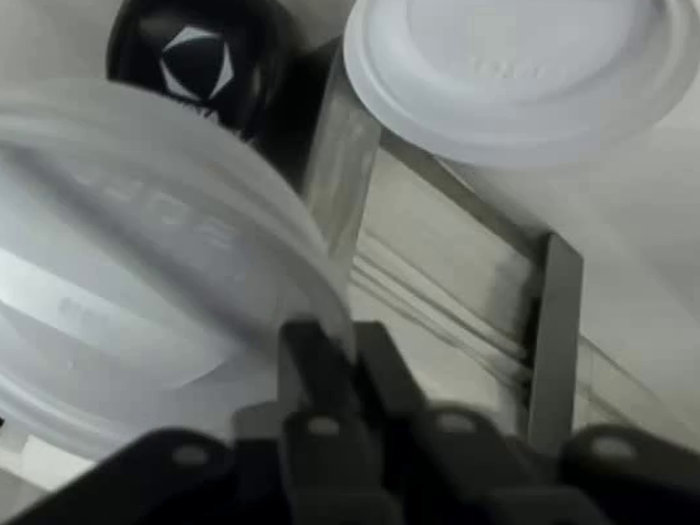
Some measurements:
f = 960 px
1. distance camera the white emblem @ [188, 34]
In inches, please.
Around 10.1in.
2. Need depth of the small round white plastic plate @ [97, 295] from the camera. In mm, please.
The depth is 176mm.
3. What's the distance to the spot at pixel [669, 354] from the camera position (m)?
0.425m from the camera.
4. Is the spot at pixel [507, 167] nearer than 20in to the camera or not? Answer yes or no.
yes
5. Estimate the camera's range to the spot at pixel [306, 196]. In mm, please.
Maybe 268mm.
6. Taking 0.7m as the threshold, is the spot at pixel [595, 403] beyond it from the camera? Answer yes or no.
no
